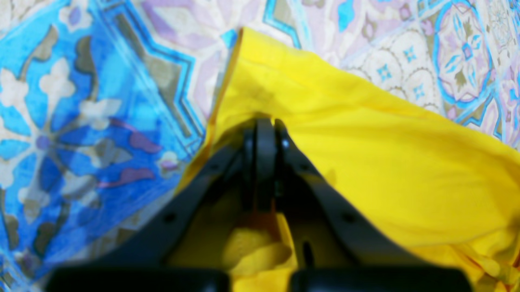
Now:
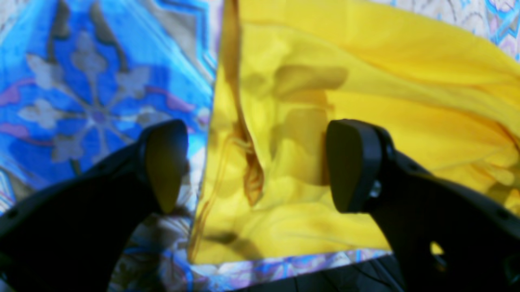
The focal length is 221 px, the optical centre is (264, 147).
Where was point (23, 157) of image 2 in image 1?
out of view
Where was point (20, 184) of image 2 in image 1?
out of view
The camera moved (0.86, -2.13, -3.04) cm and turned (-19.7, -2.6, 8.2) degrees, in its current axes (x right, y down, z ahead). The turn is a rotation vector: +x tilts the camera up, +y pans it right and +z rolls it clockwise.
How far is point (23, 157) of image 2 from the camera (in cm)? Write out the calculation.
Match in image 1: out of view, so can't triangulate
Depth by eye ~ 9.7 cm
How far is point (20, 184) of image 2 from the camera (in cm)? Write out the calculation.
Match in image 1: out of view, so can't triangulate
Depth by eye ~ 10.2 cm
